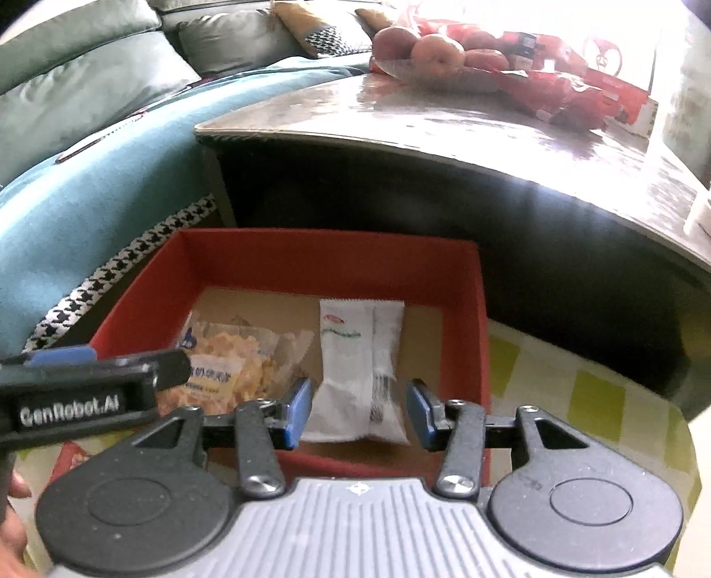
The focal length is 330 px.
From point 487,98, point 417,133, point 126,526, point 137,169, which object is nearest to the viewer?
point 126,526

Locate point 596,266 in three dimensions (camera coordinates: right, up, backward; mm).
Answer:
(169, 29, -188)

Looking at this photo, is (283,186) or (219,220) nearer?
(283,186)

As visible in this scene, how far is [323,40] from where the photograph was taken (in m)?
0.928

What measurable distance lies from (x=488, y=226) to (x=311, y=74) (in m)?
0.497

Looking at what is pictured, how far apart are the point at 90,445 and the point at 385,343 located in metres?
0.278

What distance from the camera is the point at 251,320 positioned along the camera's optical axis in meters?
0.294

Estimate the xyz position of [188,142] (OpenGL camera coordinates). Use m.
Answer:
(-0.192, 0.189, -0.307)

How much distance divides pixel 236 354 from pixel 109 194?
8.49 inches

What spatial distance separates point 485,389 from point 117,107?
95.8 centimetres

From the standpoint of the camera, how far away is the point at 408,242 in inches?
10.03

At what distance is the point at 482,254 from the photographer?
245 mm

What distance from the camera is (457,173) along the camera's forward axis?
0.204 m

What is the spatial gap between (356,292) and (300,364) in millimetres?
89

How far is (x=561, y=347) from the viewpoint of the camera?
0.817 feet

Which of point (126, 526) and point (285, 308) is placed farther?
point (285, 308)

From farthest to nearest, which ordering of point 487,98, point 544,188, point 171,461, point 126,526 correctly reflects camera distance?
point 487,98 → point 544,188 → point 171,461 → point 126,526

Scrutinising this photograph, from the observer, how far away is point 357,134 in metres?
0.230

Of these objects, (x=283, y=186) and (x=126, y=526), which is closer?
(x=126, y=526)

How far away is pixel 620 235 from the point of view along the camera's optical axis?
0.161 meters

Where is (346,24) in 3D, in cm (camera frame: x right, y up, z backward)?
(-4.1, 116.4, -98.4)

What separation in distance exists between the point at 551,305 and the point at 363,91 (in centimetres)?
35.8

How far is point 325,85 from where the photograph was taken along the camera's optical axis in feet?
1.441
